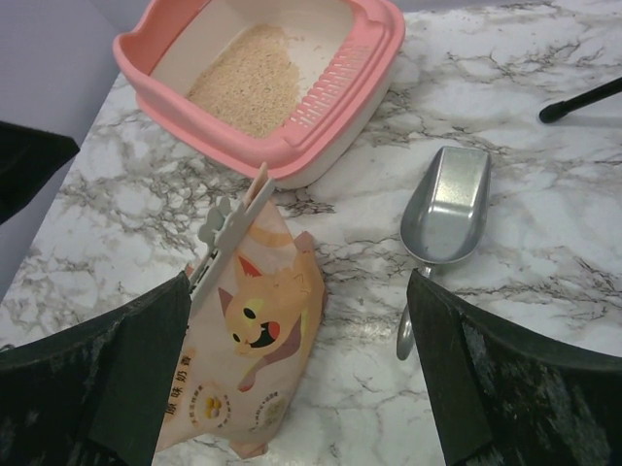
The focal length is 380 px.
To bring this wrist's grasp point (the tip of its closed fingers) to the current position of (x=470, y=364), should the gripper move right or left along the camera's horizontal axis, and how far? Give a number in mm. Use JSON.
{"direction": "right", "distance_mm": 43}

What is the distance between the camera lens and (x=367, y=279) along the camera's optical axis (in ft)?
1.412

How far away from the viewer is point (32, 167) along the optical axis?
25.3cm

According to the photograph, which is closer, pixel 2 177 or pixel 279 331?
pixel 2 177

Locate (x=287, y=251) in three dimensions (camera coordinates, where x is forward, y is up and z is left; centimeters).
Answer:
(36.1, -1.6, 2.5)

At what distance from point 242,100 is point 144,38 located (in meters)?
0.157

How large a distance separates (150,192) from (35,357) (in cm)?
58.2

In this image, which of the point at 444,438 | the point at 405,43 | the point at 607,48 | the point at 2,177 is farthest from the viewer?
the point at 405,43

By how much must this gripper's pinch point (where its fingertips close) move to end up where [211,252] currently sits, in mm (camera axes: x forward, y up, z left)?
(168, 5, 79)

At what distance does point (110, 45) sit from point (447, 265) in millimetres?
807

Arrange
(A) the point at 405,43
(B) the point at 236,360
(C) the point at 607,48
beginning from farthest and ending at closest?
(A) the point at 405,43 → (C) the point at 607,48 → (B) the point at 236,360

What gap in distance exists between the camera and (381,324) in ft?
1.334

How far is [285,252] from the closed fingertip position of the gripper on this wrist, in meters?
0.213

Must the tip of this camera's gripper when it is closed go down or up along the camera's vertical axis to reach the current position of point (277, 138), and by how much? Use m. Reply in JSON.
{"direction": "up", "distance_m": 0.126}

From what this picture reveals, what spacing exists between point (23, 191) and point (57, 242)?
47.1 cm

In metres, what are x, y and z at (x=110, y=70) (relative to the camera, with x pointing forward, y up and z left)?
(0.794, 0.346, 0.427)

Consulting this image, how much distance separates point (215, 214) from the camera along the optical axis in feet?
1.043

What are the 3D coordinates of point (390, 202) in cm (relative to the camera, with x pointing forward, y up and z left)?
(45.5, 3.9, -9.1)

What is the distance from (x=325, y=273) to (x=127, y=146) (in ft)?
1.510

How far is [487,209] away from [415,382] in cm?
18.8

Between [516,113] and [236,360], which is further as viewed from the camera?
[516,113]

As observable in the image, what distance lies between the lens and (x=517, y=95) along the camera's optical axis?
1.467ft

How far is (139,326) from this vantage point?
0.105 metres

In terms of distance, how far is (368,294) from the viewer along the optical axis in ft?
1.389

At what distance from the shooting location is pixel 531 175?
1.338ft

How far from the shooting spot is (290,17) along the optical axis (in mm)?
609

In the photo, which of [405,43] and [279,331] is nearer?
[279,331]
